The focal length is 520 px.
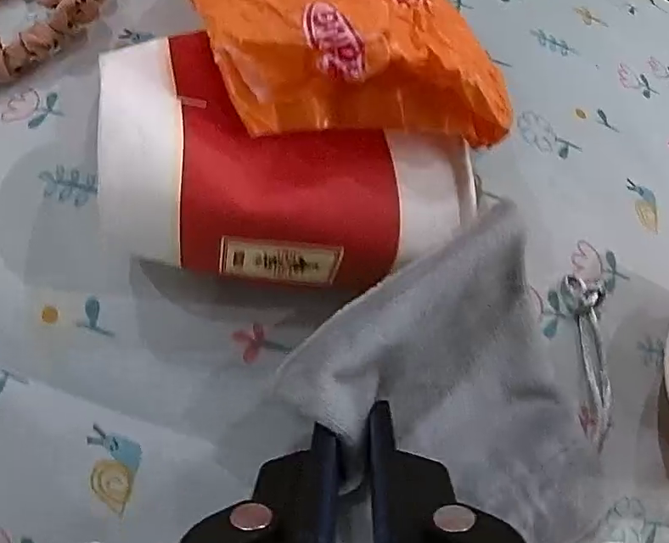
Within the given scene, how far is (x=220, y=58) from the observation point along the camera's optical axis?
3.98 inches

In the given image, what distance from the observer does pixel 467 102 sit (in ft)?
0.349

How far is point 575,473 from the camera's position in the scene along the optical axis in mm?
125

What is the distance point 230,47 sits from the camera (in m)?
0.098

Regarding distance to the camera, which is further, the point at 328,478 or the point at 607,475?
the point at 607,475

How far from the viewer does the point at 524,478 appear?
0.122m

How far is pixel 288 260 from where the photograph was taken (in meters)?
0.116

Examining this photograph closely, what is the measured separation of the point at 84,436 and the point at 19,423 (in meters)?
0.019

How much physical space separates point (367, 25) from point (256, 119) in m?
0.030

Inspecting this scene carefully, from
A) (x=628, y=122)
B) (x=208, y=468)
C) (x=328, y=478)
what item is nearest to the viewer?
(x=328, y=478)

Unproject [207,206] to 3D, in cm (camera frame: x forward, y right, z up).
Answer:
(10.4, -2.6, 1.3)

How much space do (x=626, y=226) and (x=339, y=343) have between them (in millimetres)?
122

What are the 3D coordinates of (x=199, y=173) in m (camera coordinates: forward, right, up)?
(0.102, -0.027, 0.020)

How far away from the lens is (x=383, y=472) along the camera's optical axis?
9.3 cm

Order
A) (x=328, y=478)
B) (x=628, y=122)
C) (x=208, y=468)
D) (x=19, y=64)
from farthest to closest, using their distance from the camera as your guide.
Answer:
(x=628, y=122)
(x=19, y=64)
(x=208, y=468)
(x=328, y=478)

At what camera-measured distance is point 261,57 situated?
0.320ft

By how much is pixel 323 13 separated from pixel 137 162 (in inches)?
1.87

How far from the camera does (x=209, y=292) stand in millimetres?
134

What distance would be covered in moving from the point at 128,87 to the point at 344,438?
0.087m

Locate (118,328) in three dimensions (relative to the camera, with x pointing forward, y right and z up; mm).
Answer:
(126, -56, -15)

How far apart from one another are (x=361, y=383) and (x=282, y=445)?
0.028 meters

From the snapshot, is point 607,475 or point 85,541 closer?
point 85,541
